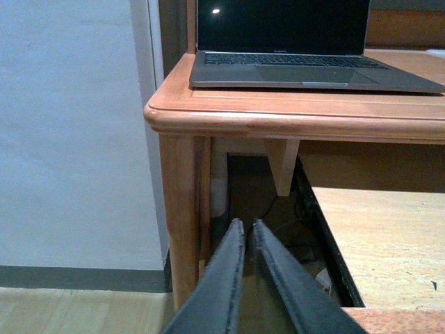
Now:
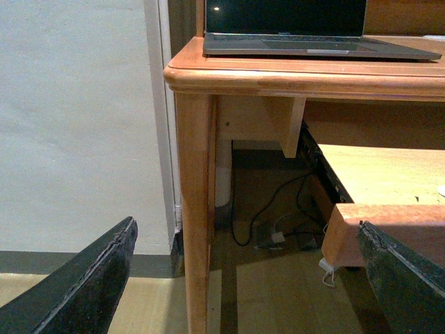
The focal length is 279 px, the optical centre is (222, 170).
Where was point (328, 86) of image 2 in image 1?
[324, 130]
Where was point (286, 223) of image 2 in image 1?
[283, 233]
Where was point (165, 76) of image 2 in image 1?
[145, 116]
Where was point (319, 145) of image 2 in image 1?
[315, 190]
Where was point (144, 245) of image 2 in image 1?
[136, 261]
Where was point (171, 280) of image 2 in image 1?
[164, 295]
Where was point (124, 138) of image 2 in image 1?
[114, 155]
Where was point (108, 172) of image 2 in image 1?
[98, 189]
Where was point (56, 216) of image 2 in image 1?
[46, 231]
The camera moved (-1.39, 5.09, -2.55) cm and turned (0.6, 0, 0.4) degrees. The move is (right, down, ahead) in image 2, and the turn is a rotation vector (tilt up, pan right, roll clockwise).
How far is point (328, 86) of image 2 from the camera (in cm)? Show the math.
Match in image 1: (324, 130)
Lens distortion: small
Corrected for the turn = (324, 130) rotated by (-0.6, 0, -0.4) degrees = (324, 132)
Disparity in y = 132 - 86 = 46 px
Pixels from centre = 132 - 170 = -38 px
Depth = (focal length * move down - pixels from centre * move ahead) / disparity = (279 * 5.09 - (-38) * (-2.55)) / 46 = (1420.11 - 96.9) / 46 = 1323.21 / 46 = 28.8 cm
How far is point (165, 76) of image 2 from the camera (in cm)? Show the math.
Match in image 1: (145, 116)
Lens distortion: small
Corrected for the turn = (145, 116) rotated by (-0.6, 0, -0.4) degrees = (145, 120)
Disparity in y = 120 - 76 = 44 px
Pixels from centre = 120 - 170 = -50 px
Depth = (focal length * move down - pixels from centre * move ahead) / disparity = (279 * 5.09 - (-50) * (-2.55)) / 44 = (1420.11 - 127.5) / 44 = 1292.61 / 44 = 29.4 cm
